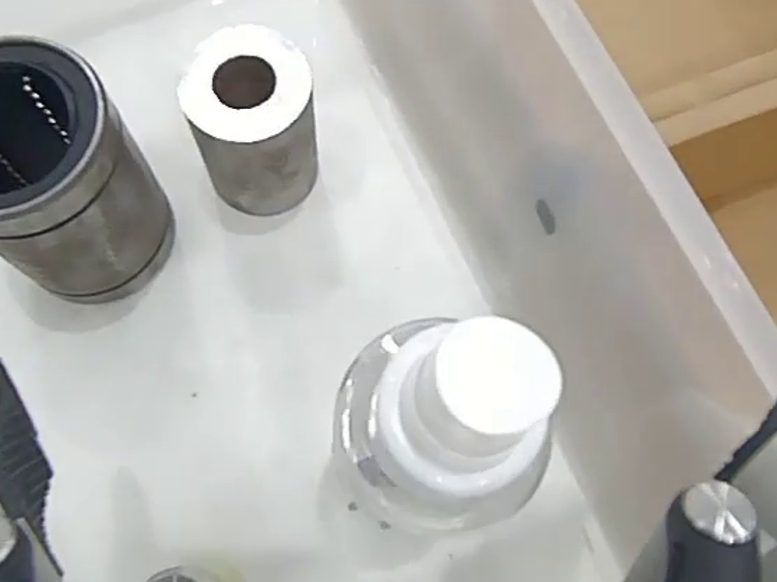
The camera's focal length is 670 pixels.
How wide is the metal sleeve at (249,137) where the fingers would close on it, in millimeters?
34 mm
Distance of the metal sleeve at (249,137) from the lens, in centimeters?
18.4 cm
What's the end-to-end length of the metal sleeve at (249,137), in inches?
2.4 in
